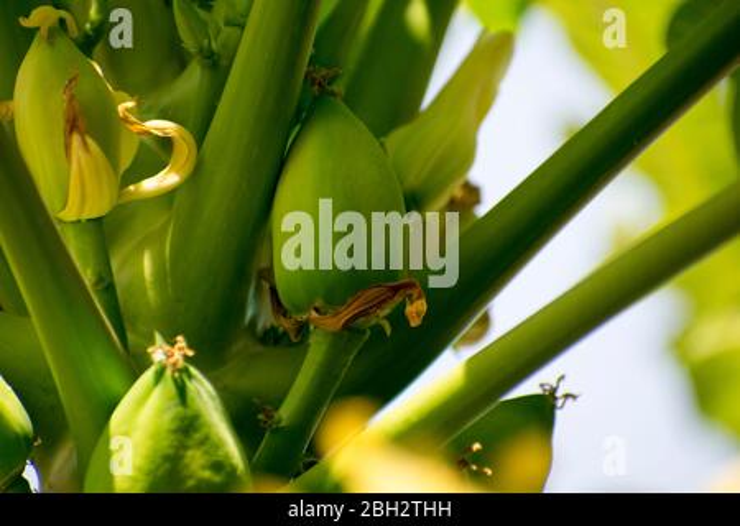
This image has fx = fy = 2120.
foreground pick, point (661, 173) vs the unripe papaya located at (323, 198): The unripe papaya located at (323, 198).
the green stem located at (308, 400) depth estimate: 73.2 cm.
nearest to cam (the curled yellow petal located at (86, 168)|point (551, 10)): The curled yellow petal located at (86, 168).
sensor-to-point (576, 193) distance: 76.5 cm.
Euclidean distance the unripe papaya located at (323, 198) to the green stem located at (308, 400): 7.0 cm.
point (204, 405) depth: 67.9 cm.
straight-line distance the curled yellow petal located at (86, 168) to point (551, 10): 30.3 cm.
straight-line distance point (576, 193) to point (204, 405): 16.9 cm.
